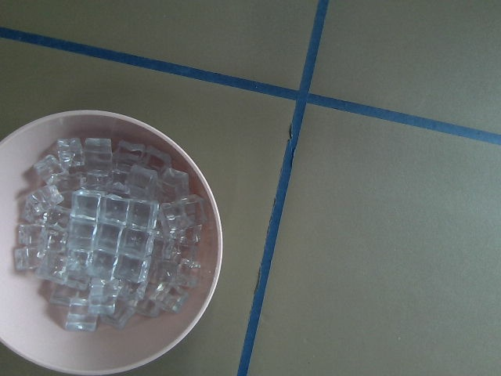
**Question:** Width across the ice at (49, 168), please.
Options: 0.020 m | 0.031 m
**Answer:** 0.020 m

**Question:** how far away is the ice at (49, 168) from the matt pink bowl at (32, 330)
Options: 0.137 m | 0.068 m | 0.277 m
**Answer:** 0.137 m

